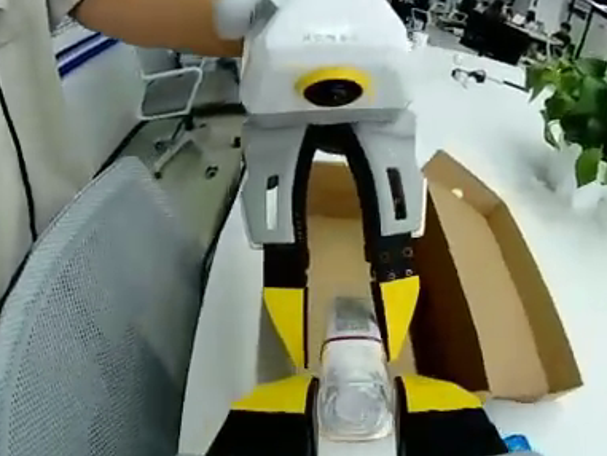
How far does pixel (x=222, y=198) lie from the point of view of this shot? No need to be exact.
About 166 centimeters.
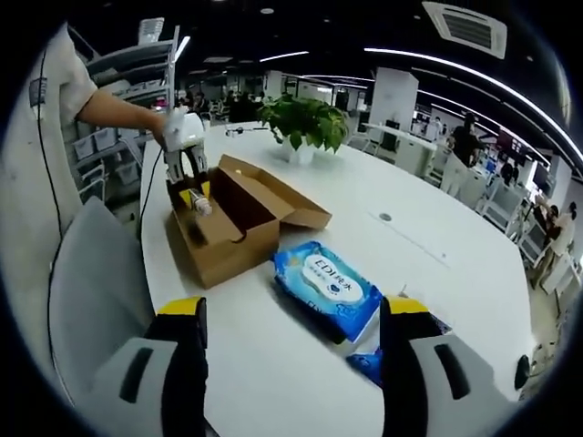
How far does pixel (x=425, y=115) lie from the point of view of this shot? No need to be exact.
About 442 centimeters.
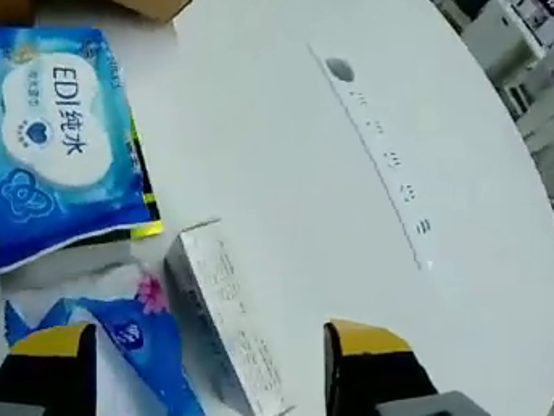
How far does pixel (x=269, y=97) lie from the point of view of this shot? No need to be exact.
About 33 centimeters.
